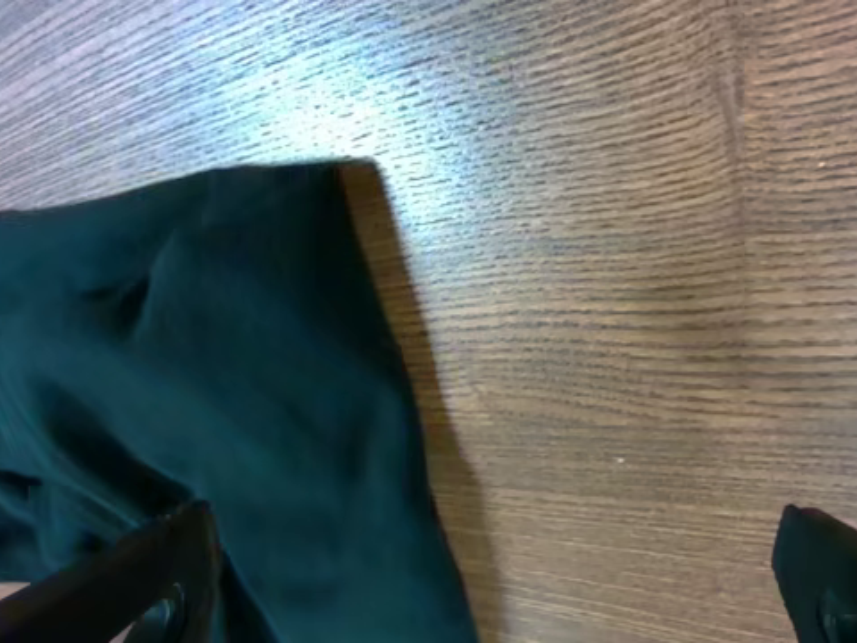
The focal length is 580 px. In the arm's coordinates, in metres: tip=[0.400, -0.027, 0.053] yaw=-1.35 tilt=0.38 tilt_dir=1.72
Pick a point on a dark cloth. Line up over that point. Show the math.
Dark cloth: at (177, 372)
Going straight down, the gripper lands at: (603, 363)
Offset right in the image ≈ -0.116 m
Offset up in the image ≈ -0.010 m
Image right, in the arm's axes = (cos(yaw), sin(yaw)) = (cos(-1.35), sin(-1.35)) = (0.219, -0.976)
Image up, in the arm's axes = (-sin(yaw), cos(yaw)) = (0.976, 0.219)
Move = offset right × image right + offset up × image up = -0.116 × (0.219, -0.976) + (-0.010) × (0.976, 0.219) = (-0.035, 0.111) m
New position = tip + move = (0.400, -0.027) + (-0.035, 0.111) = (0.365, 0.084) m
Length of the move = √((-0.035)² + 0.111²) = 0.116 m
Lined up before the move (within 0.02 m)? 0.116 ≥ 0.02, so no
